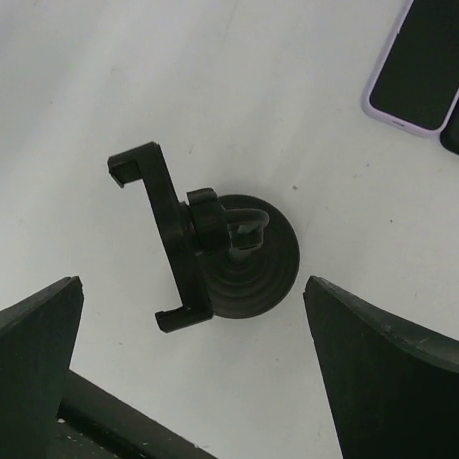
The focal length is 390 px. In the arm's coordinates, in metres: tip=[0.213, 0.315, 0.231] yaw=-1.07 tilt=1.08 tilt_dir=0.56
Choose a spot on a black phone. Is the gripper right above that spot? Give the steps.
Black phone: at (416, 82)
Going straight down, the gripper lands at: (195, 288)
Error right in the picture ≈ 0.186 m
Error up in the picture ≈ 0.200 m
Picture right, in the arm's axes = (cos(yaw), sin(yaw)) = (cos(-1.07), sin(-1.07)) = (0.480, -0.877)
Picture up, in the arm's axes = (-sin(yaw), cos(yaw)) = (0.877, 0.480)
Move = error right · picture right + error up · picture up = 0.186 · (0.480, -0.877) + 0.200 · (0.877, 0.480) = (0.265, -0.067) m
Goal = tip + move = (0.213, 0.315) + (0.265, -0.067) = (0.478, 0.248) m
Length of the move = √(0.265² + (-0.067)²) = 0.273 m
Lined up (within 0.02 m)? 0.273 ≥ 0.02, so no
